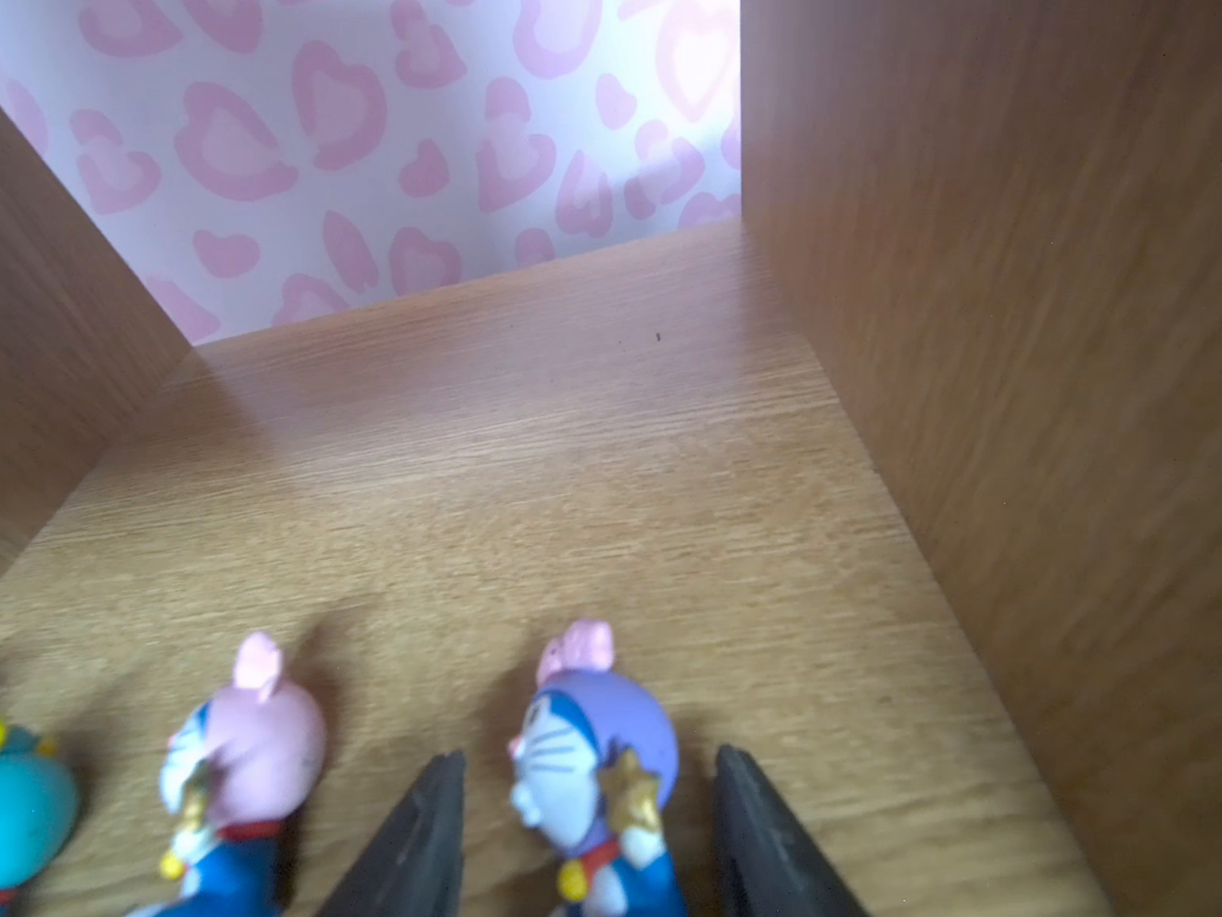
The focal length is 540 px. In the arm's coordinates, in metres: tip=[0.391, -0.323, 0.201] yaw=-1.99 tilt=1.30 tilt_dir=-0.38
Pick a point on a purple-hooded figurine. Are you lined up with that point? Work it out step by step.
Purple-hooded figurine: pixel (597, 769)
Where the gripper would land if lowered straight down: (587, 777)
Offset right in the picture ≈ 0.004 m
Offset up in the picture ≈ -0.004 m
Picture right, in the arm's axes = (cos(yaw), sin(yaw)) = (cos(-1.99), sin(-1.99)) = (-0.407, -0.913)
Picture up, in the arm's axes = (-sin(yaw), cos(yaw)) = (0.913, -0.407)
Move = offset right × picture right + offset up × picture up = 0.004 × (-0.407, -0.913) + (-0.004) × (0.913, -0.407) = (-0.005, -0.002) m
Target = tip + move = (0.391, -0.323) + (-0.005, -0.002) = (0.386, -0.325) m
Length of the move = √((-0.005)² + (-0.002)²) = 0.005 m
Lined up (within 0.02 m)? 0.005 < 0.02, so yes
